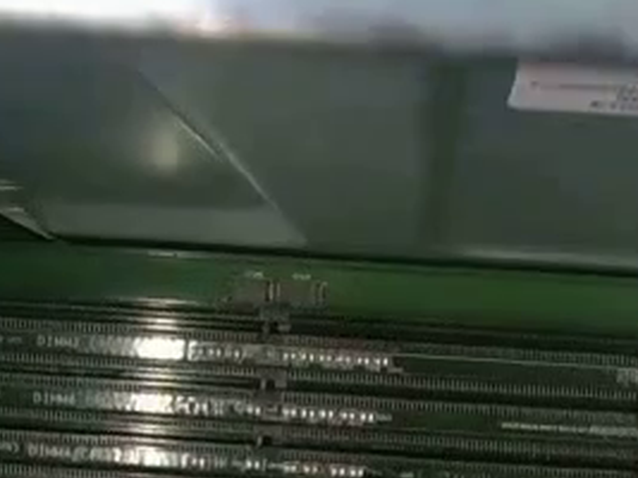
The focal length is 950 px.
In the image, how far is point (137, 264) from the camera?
18.1 cm

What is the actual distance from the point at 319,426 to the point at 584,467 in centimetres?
4.9

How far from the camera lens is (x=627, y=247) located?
146 mm

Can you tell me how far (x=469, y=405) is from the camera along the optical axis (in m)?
0.17

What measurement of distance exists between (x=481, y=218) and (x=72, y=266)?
0.09 meters

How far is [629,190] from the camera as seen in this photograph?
0.340 feet

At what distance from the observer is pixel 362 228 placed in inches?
5.73

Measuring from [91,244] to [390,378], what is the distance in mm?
62

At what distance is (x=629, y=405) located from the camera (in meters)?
0.17

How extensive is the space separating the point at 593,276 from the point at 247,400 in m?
0.07

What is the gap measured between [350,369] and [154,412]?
0.04m

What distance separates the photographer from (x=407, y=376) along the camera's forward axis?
172 mm

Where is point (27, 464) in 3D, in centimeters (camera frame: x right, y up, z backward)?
(-5.4, -4.2, -17.9)

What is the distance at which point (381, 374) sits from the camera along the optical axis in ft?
0.57

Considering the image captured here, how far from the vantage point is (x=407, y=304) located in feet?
0.57

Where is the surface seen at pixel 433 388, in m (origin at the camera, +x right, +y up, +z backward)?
(0.021, -0.027, -0.171)

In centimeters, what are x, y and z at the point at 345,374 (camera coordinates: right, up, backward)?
(0.5, -2.5, -17.4)

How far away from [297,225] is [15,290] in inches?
2.53
